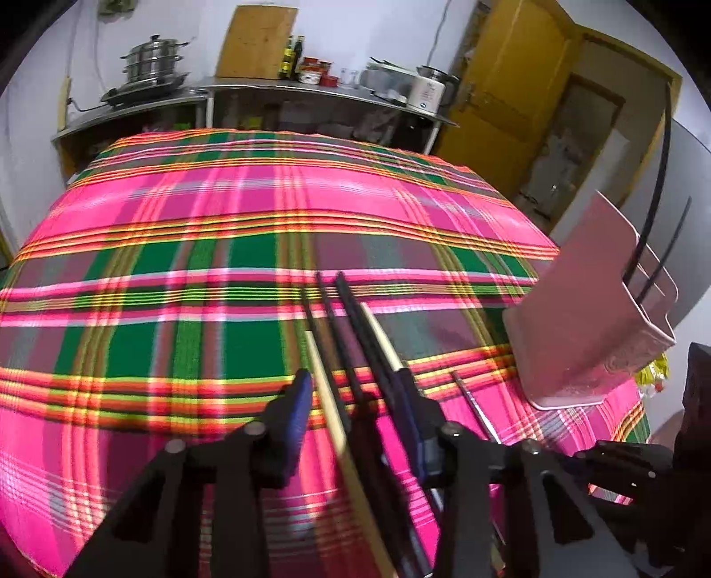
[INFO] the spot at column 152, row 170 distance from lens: 23.8cm
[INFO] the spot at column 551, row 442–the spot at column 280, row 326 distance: 21.0cm
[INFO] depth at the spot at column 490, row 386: 16.4cm
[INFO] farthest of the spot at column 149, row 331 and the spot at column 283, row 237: The spot at column 283, row 237
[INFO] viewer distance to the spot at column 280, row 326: 15.7cm
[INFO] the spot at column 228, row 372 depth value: 13.1cm
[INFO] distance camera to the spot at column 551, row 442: 14.3cm
